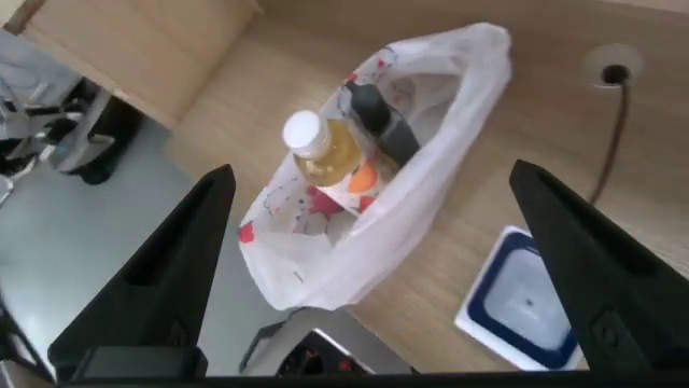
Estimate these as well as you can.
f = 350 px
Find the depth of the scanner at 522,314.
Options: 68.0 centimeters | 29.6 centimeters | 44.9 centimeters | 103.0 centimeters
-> 29.6 centimeters
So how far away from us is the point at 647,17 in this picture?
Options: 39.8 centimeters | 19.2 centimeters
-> 39.8 centimeters
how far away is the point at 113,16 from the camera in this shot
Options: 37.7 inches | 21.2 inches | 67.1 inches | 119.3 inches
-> 21.2 inches
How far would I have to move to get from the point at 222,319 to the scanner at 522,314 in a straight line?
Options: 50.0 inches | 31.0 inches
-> 50.0 inches
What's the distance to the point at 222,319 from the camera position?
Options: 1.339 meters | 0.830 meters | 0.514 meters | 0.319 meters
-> 1.339 meters
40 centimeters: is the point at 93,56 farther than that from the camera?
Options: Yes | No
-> Yes
